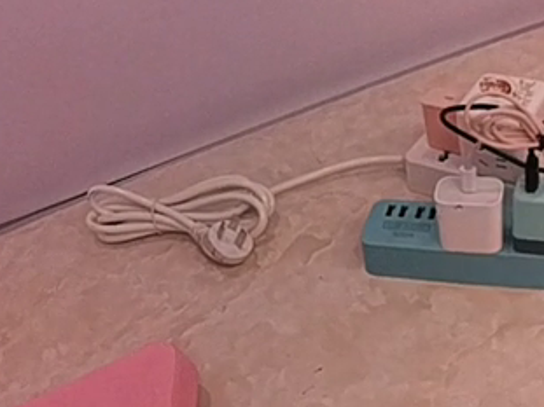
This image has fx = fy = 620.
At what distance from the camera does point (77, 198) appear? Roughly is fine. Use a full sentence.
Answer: Seen from the camera, point (77, 198) lies at a depth of 61 cm.
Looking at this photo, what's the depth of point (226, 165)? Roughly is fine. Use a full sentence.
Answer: Point (226, 165) is at a depth of 59 cm.
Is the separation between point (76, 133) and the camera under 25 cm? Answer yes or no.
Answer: No
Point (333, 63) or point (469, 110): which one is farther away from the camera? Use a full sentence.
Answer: Of point (333, 63) and point (469, 110), the one sitting further away is point (333, 63).
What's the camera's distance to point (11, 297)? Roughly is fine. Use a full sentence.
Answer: Looking through the camera, point (11, 297) is about 51 cm away.
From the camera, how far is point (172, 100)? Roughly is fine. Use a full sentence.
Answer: The depth of point (172, 100) is 62 cm.
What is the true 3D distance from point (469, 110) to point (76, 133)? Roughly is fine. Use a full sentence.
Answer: The distance of point (469, 110) from point (76, 133) is about 41 cm.
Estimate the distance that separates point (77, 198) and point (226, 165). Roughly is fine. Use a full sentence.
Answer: The Euclidean distance from point (77, 198) to point (226, 165) measures 16 cm.
